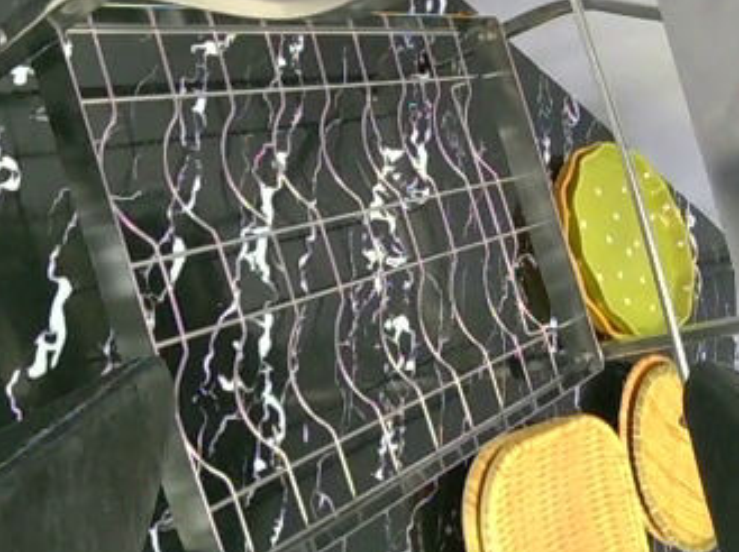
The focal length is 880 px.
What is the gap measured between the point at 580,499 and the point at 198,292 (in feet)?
1.177

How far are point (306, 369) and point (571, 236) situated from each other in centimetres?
31.1

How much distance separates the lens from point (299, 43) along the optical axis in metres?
0.609

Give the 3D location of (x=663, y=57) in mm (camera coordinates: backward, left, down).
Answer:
(-789, -274, -204)

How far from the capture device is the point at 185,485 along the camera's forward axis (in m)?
0.402

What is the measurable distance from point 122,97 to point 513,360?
37.2 centimetres

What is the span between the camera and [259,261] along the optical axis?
0.549 m

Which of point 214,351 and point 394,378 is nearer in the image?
point 214,351

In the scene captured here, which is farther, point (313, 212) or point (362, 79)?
point (362, 79)

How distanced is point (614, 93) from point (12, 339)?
2.052 feet

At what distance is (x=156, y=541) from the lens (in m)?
0.460

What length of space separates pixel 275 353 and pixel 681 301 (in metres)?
0.486

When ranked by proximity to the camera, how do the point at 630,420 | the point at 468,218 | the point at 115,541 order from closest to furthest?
the point at 115,541 → the point at 468,218 → the point at 630,420

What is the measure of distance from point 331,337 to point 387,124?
178 millimetres

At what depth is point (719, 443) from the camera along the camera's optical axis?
129 millimetres

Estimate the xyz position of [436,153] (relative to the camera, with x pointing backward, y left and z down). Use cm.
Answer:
(-69.3, -5.4, -9.7)

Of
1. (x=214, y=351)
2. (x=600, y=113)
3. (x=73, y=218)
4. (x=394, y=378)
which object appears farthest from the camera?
(x=600, y=113)

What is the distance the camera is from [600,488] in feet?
2.310

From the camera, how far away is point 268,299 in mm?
549

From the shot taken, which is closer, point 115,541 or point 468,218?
point 115,541

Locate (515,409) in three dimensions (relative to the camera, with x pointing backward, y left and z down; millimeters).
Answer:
(-692, -117, 106)

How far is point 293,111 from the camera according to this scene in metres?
0.593

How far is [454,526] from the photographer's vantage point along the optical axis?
624 millimetres
